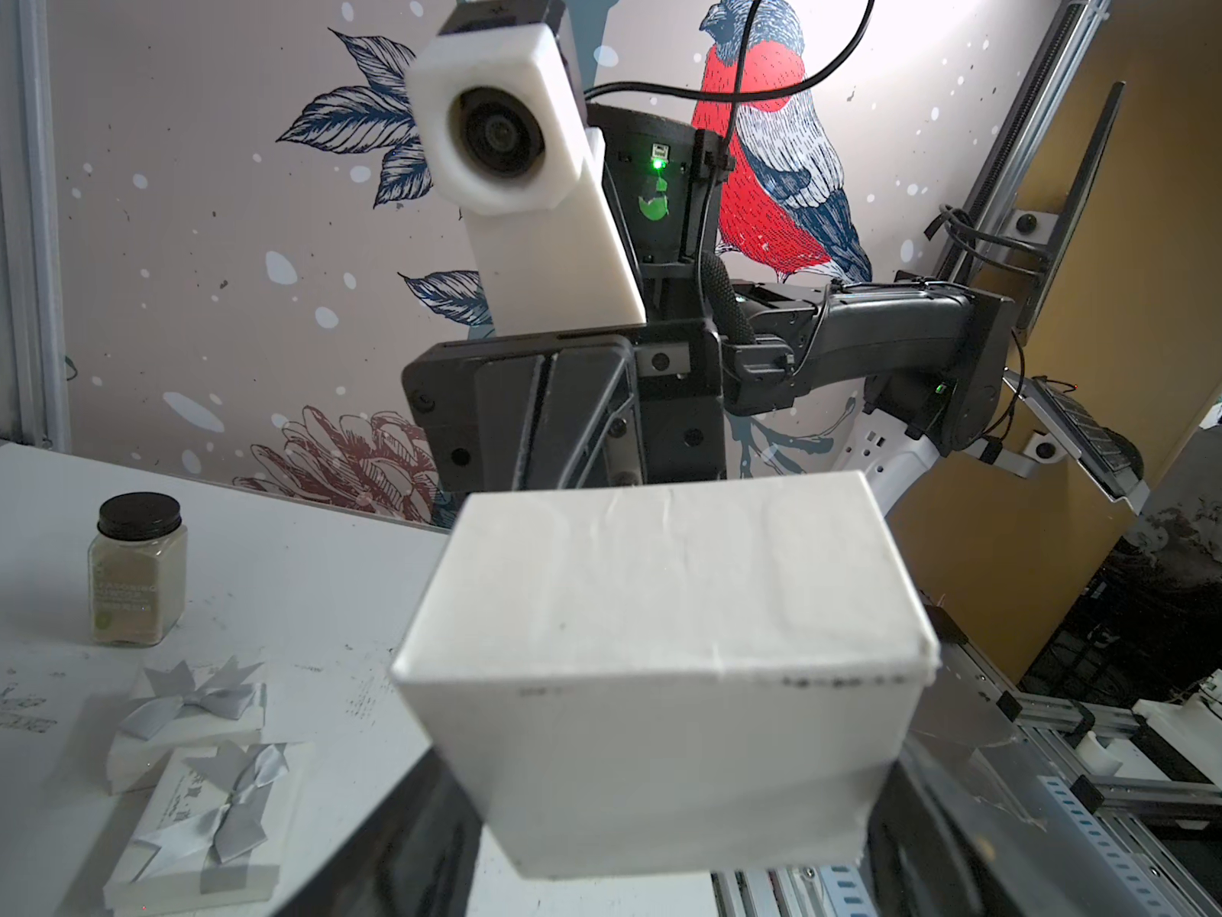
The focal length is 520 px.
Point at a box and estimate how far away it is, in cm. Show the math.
Location: (667, 660)
Edges: (402, 693), (937, 662)
Apparent size = √((937 − 402)² + (693 − 662)²) = 536 px
Real size ≈ 6.9 cm
Distance from the camera = focal length × real size ÷ apparent size = 520 × 6.9 ÷ 536 = 6.7 cm
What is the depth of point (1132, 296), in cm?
82.8
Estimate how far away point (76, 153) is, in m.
0.502
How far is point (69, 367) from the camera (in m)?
0.572
